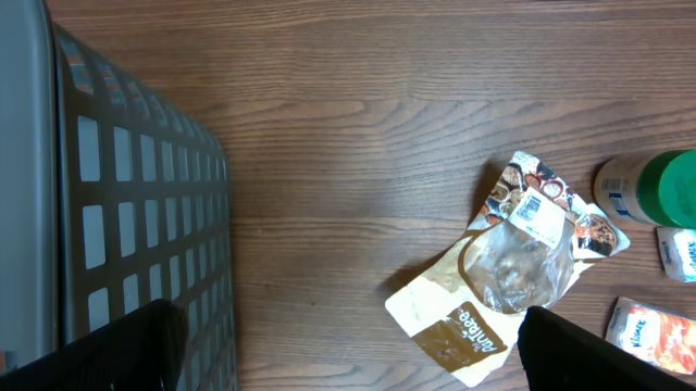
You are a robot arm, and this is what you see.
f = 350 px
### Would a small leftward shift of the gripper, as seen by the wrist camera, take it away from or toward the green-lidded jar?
away from

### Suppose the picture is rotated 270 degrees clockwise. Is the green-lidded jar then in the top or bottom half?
top

